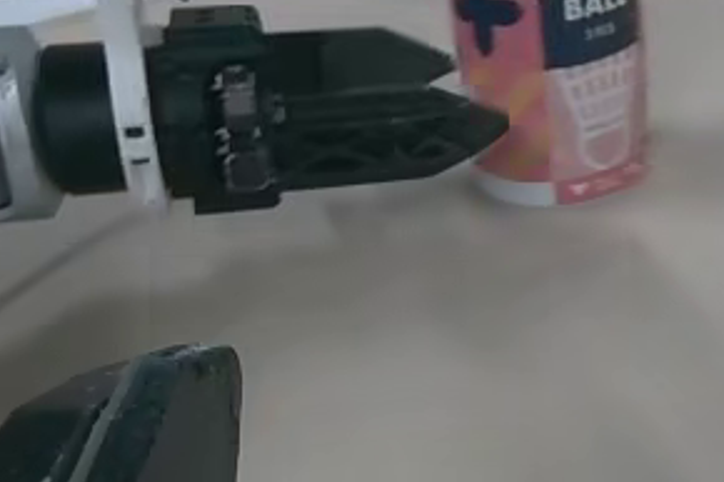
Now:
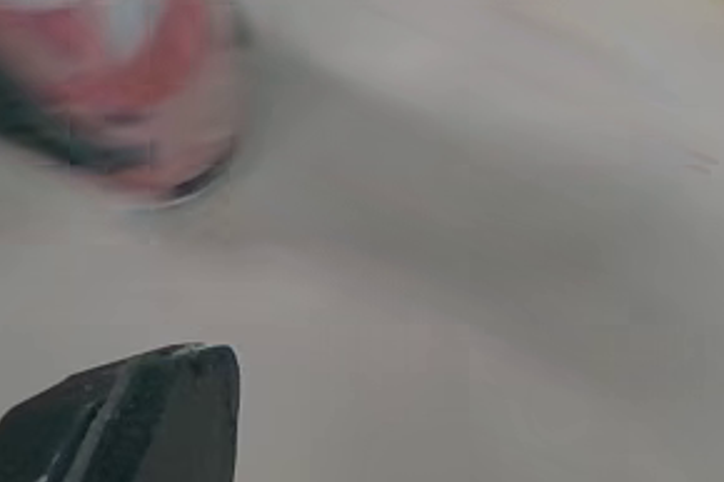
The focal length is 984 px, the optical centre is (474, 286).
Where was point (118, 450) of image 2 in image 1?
on the gripper
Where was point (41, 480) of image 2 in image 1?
on the gripper
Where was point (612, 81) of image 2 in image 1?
out of view
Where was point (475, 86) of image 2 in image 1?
out of view
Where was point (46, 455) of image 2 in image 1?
on the gripper
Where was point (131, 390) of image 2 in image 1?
on the gripper
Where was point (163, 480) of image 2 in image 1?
on the gripper
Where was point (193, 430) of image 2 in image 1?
on the gripper
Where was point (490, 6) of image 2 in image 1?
out of view
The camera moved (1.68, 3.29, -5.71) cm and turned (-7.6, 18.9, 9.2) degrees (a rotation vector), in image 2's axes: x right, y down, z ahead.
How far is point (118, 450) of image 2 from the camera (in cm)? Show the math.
Same point in image 1: it moves with the camera, so can't triangulate
Estimated depth ≈ 7.0 cm
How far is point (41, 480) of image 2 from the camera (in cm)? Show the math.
Same point in image 1: it moves with the camera, so can't triangulate
Estimated depth ≈ 6.6 cm
